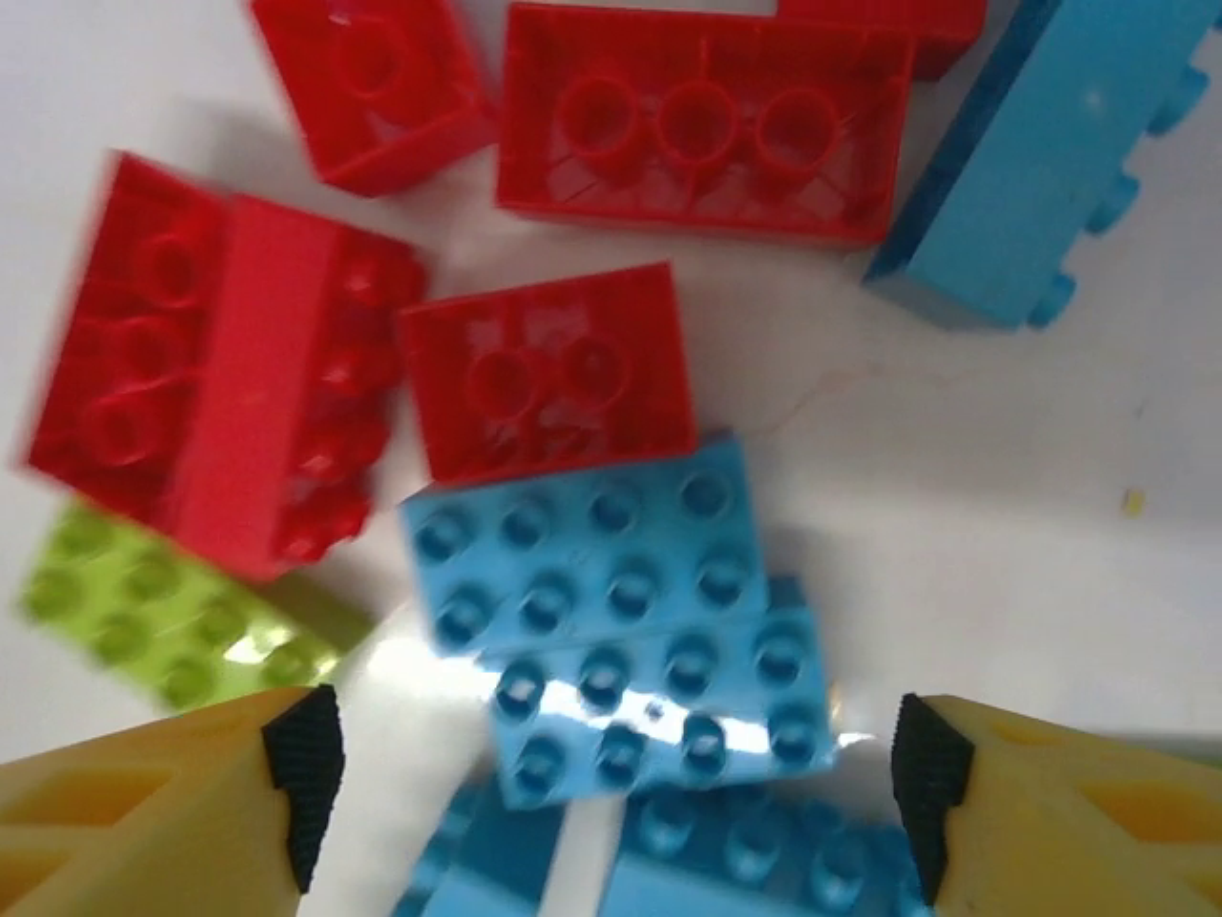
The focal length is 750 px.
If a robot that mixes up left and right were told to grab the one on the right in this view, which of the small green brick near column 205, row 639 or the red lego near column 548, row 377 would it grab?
the small green brick

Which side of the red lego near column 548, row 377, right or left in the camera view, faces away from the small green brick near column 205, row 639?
right

